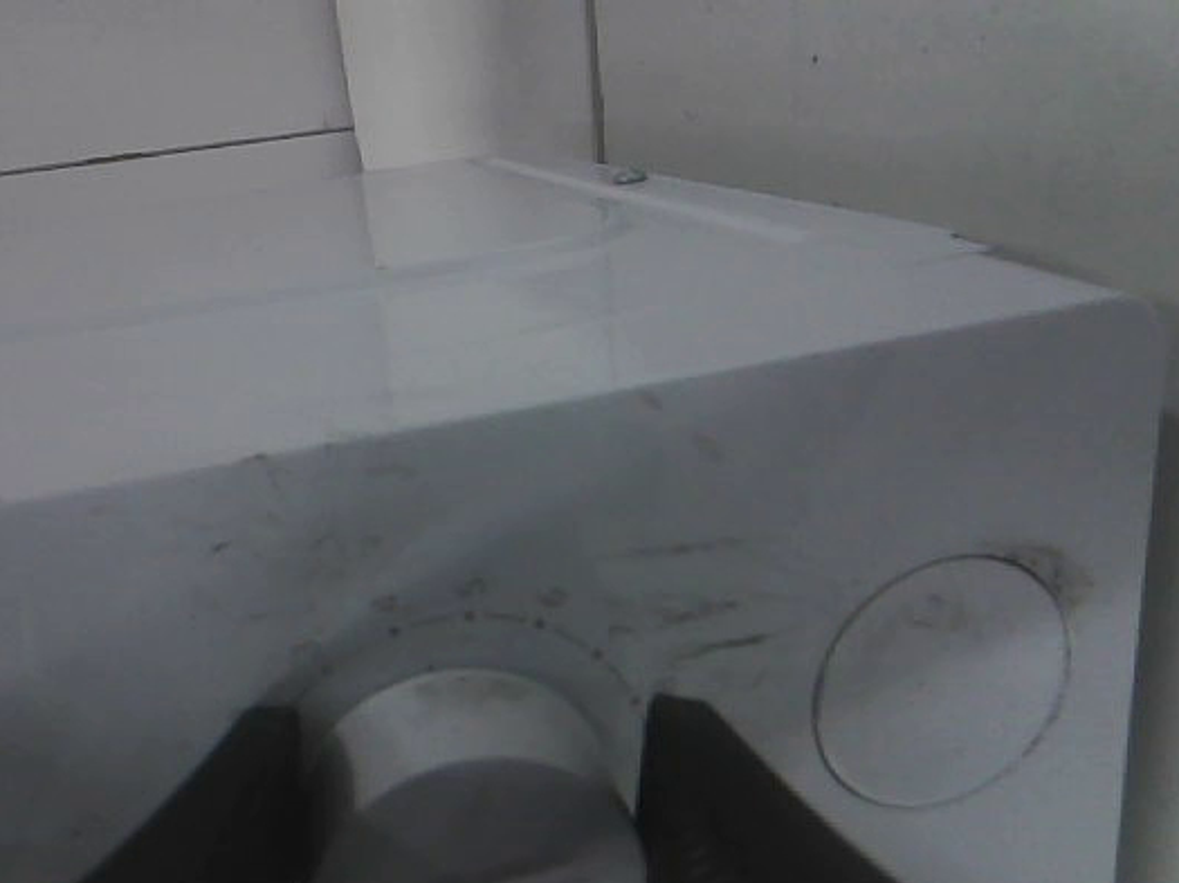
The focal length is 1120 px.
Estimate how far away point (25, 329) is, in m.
0.19
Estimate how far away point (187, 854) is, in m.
0.09
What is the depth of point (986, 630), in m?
0.14
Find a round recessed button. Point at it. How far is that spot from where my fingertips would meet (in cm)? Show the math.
Where the fingertips would meet: at (465, 787), depth ~ 12.0 cm
Round recessed button: at (946, 672), depth ~ 14.1 cm
Forward = object depth - fingertip depth = 14.1 - 12.0 = 2.1 cm
Right of the fingertips ~ 6.0 cm
Down from the fingertips ~ -0.9 cm
Total distance = sqrt(forward**2 + right**2 + down**2) = sqrt(2.1**2 + 6.0**2 + (-0.9)**2) = 6.4 cm
